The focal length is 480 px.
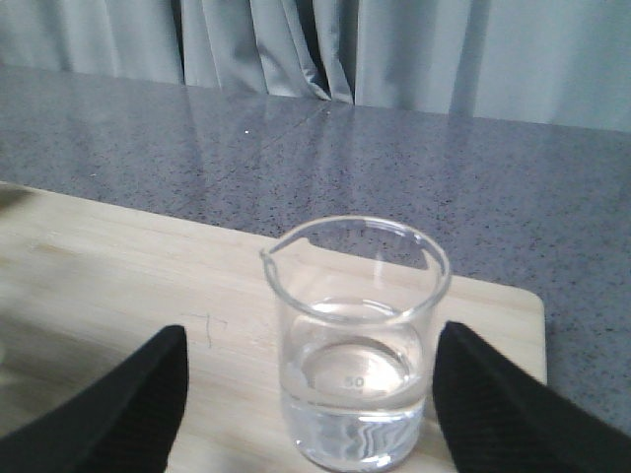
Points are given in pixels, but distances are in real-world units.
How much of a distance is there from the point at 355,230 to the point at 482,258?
0.250 ft

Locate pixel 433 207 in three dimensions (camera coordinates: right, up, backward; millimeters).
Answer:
(78, 13, -329)

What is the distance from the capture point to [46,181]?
359mm

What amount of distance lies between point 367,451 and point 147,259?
148 millimetres

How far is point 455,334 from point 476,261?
0.17 metres

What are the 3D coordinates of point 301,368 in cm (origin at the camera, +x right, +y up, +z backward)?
(-0.5, -3.9, -13.4)

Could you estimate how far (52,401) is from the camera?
0.16 m

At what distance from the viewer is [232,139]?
44.7 cm

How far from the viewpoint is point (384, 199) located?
1.115 feet

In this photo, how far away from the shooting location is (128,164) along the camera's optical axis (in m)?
0.39

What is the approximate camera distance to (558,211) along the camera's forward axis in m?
0.32

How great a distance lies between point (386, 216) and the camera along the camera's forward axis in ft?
1.04

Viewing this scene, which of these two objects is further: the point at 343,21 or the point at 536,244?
the point at 343,21

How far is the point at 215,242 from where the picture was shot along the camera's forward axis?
25.0 centimetres

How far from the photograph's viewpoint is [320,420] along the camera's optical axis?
131mm

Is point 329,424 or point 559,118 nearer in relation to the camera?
point 329,424

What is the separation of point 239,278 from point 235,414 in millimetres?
77

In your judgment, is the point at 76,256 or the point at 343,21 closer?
the point at 76,256

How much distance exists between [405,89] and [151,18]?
32.5cm

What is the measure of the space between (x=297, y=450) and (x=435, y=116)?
433 millimetres

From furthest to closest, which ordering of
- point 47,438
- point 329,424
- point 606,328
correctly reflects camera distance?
point 606,328, point 329,424, point 47,438

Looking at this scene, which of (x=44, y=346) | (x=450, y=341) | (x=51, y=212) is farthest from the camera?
(x=51, y=212)

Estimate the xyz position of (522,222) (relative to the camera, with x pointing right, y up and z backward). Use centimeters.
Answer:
(13.0, 0.2, -31.1)
